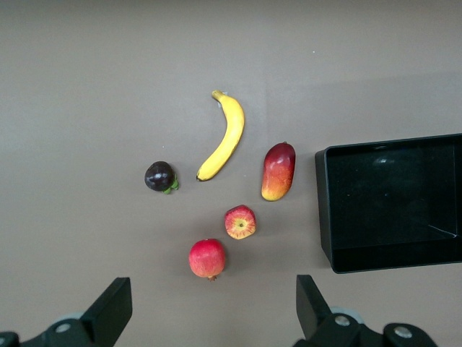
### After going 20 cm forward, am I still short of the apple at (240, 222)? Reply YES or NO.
YES

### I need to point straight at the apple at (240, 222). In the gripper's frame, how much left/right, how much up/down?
Right by 1.0 in and down by 2.5 in

